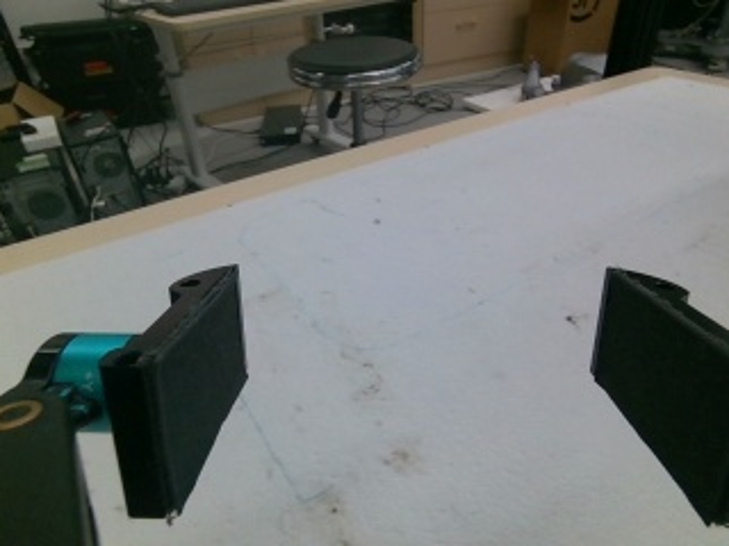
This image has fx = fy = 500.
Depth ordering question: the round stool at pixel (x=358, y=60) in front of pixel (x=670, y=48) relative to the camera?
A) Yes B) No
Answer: A
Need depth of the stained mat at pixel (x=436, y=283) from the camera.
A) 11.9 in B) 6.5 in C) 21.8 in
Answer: A
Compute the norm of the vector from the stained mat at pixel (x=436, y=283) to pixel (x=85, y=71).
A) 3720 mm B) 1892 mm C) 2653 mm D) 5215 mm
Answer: C
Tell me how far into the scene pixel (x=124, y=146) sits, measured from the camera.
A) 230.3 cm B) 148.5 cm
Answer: B
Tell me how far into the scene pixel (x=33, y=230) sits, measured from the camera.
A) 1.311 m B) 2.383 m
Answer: A
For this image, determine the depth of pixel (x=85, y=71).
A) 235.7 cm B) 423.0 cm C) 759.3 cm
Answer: A
